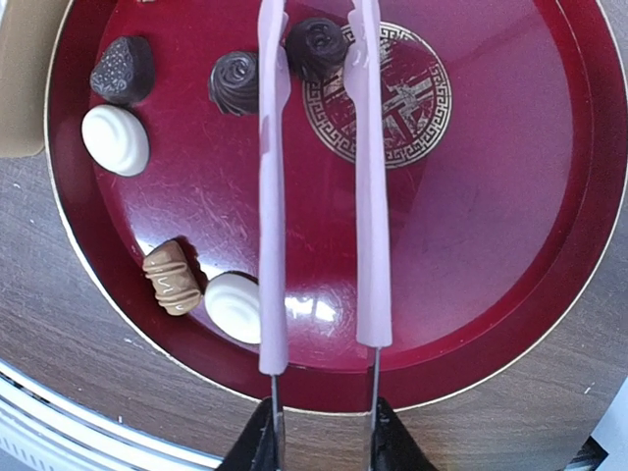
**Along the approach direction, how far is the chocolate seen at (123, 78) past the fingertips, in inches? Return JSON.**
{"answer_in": 2.6}

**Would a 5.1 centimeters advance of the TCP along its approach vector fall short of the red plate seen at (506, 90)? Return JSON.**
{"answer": true}

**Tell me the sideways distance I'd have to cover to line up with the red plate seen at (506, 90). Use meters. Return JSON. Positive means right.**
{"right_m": 0.096}

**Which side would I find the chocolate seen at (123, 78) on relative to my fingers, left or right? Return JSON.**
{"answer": "left"}

